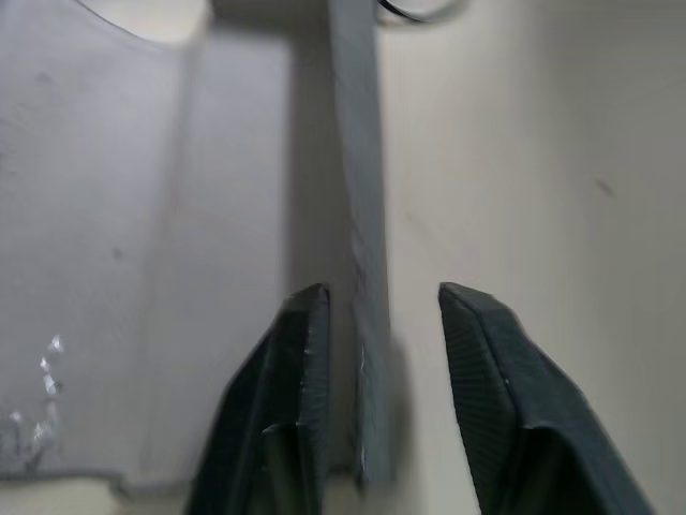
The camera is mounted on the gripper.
what is distance of the surface at <280, 114> to the camera
14.8 cm

What's the 3D distance the surface at <138, 329> to the surface at <110, 332>?
0.8 cm

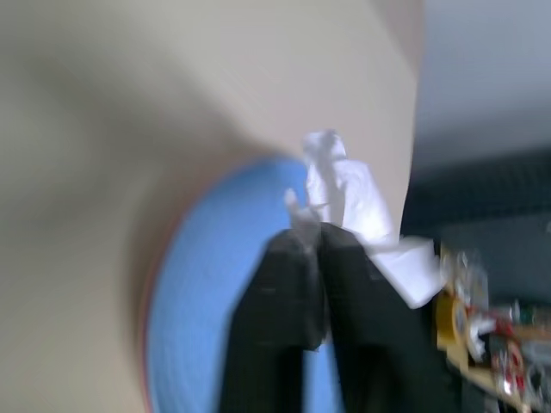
what is distance of the surface at <226, 256> to the camera
19.5 cm

What's the 3D distance the surface at <177, 277> to the surface at <289, 163>?
11.0 cm

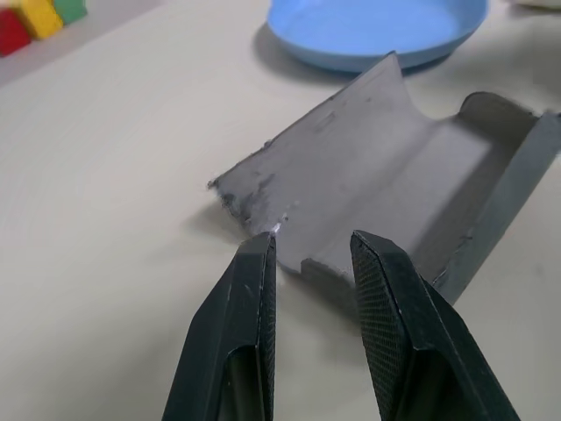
what is distance of the surface at <271, 152> to the camera
19.2 cm

What's the 3D distance the surface at <507, 19> to the surface at <387, 132>?
20.0 cm

